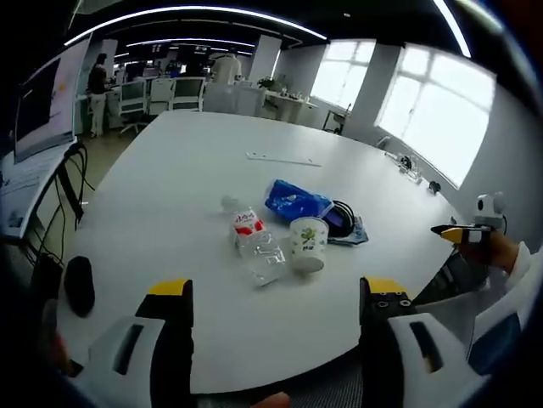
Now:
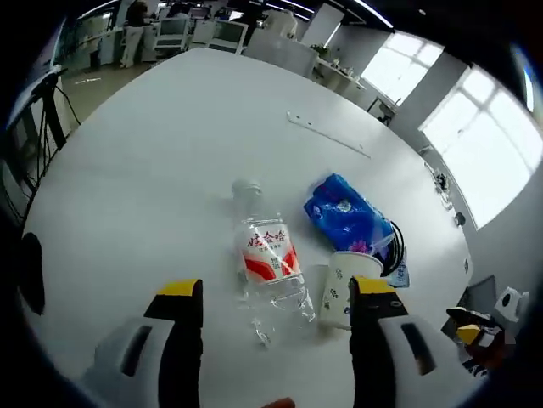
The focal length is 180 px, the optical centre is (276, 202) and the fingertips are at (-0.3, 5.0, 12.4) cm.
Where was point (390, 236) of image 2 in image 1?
[329, 206]
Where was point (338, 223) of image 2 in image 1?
[291, 209]
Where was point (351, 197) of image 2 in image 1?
[294, 191]
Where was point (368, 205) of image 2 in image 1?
[308, 193]
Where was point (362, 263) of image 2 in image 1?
[308, 222]
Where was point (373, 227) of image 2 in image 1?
[318, 206]
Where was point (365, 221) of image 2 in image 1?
[310, 204]
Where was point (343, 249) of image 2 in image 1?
[295, 219]
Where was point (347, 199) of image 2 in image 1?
[293, 193]
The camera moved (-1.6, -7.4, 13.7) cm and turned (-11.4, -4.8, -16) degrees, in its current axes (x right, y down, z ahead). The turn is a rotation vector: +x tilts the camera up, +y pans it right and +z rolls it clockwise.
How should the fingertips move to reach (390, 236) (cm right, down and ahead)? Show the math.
Same point in image 1: (329, 206)
Lens distortion: too large to triangulate
Depth ≈ 21.2 cm
Right of the camera ≈ 16.0 cm
Down from the camera ≈ 4.9 cm
From the fingertips = (right, down, depth) - fingertips = (16.0, 4.9, 21.2) - (-0.3, 5.0, 12.4) = (16.3, -0.1, 8.8) cm
Between the fingers? no
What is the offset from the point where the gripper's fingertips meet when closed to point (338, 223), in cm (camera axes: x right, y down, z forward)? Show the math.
Same point in image 1: (291, 209)
Lens distortion: small
Without the rotation = (291, 209) rotated by (11.4, 4.8, 16) degrees = (309, 179)
Shift in y = 179 - 223 = -44 px
Pixels from centre = 179 - 202 = -23 px
Depth = (focal length * move down - pixels from centre * move ahead) / shift = (180 * (-7.4) - (-23) * 13.7) / (-44) = (-1332 - (-315.1)) / (-44) = -1016.9 / (-44) = 23.1 cm
Right of the camera ≈ 8.5 cm
Down from the camera ≈ 3.0 cm
From the fingertips = (right, down, depth) - fingertips = (8.5, 3.0, 23.1) - (-0.3, 5.0, 12.4) = (8.8, -2.0, 10.7) cm
Between the fingers? no
